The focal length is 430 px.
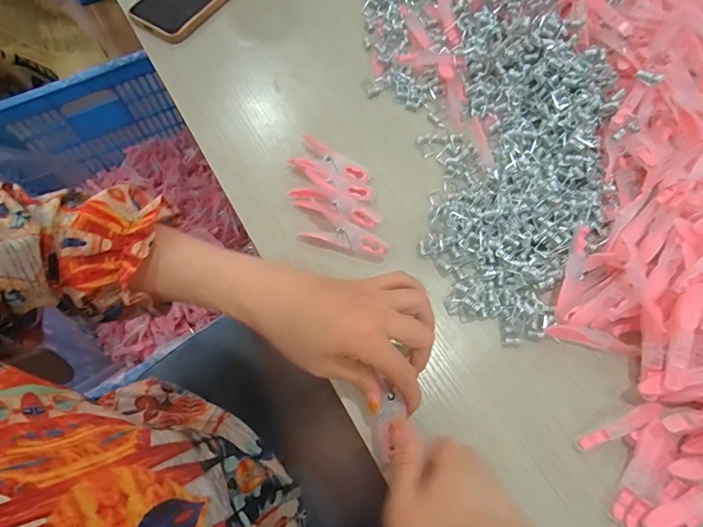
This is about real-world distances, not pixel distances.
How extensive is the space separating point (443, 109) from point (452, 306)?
212mm

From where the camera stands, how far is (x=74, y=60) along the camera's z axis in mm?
1202

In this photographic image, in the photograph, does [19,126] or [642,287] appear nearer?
[642,287]

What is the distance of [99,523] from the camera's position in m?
0.201

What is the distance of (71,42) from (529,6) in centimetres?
142.1

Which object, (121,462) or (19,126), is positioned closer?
(121,462)

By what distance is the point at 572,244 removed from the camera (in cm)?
35.6

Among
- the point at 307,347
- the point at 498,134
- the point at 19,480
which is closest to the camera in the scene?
the point at 19,480

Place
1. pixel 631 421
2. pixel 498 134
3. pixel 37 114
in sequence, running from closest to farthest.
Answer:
pixel 631 421 → pixel 498 134 → pixel 37 114

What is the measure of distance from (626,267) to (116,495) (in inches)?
15.08

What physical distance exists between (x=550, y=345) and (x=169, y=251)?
0.311 meters

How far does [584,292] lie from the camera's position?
36.3cm

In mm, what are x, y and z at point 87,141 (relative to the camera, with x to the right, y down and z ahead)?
(-643, -298, 1038)

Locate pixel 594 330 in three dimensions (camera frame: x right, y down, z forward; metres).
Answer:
(0.200, 0.055, 0.349)

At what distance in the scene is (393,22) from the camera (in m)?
0.481

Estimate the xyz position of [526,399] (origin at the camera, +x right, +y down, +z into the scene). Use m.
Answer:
(0.140, 0.109, 0.339)

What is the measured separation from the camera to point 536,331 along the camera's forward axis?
351 mm

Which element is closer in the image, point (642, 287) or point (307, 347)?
point (307, 347)

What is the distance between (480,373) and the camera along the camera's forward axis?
1.137 feet

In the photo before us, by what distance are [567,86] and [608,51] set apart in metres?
0.053

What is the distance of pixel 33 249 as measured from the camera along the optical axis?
28.8 cm

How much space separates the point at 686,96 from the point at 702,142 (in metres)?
0.057

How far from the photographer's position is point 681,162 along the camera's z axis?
39.4cm
